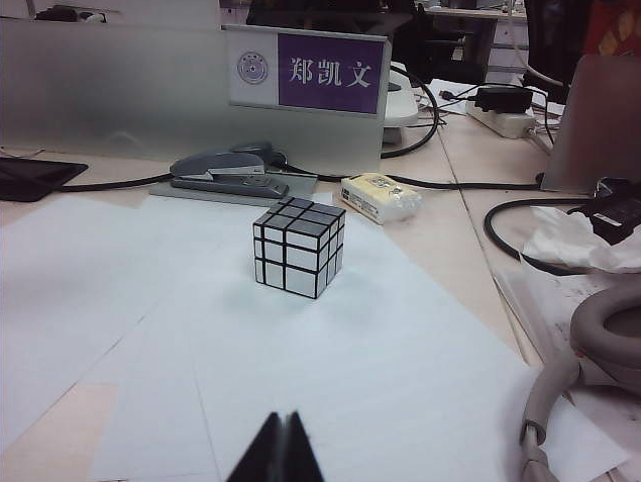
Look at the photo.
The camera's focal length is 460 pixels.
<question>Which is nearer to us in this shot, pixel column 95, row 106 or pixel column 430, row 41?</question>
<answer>pixel column 95, row 106</answer>
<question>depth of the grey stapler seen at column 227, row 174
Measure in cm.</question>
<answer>52.9</answer>
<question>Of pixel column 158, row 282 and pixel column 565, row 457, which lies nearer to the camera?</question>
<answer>pixel column 565, row 457</answer>
